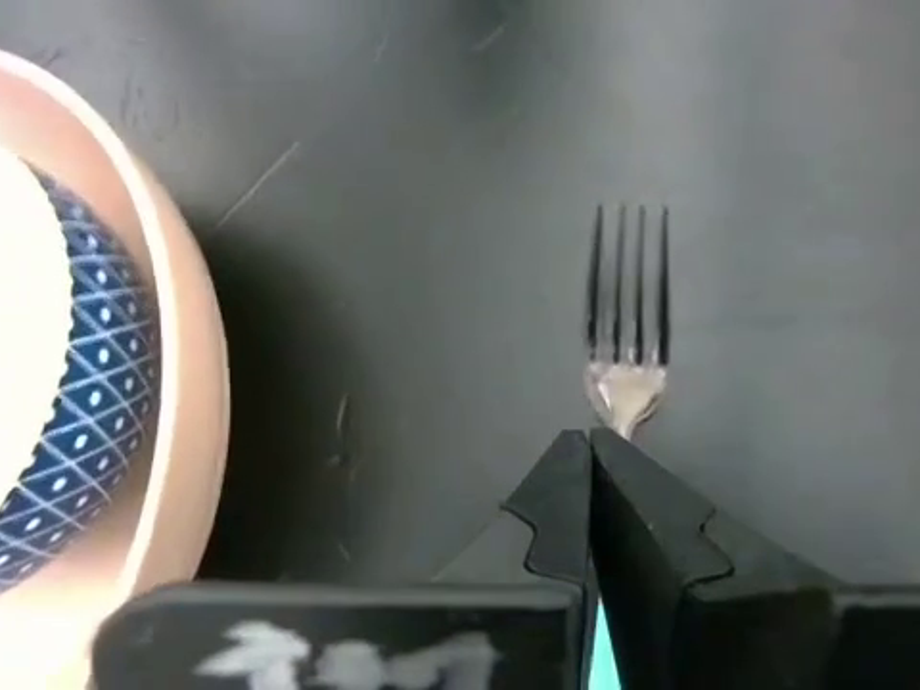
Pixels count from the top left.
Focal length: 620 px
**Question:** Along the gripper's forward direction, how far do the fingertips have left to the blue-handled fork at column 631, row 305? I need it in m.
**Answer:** 0.067

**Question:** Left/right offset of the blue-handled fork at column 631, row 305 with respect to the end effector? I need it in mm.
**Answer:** right 19

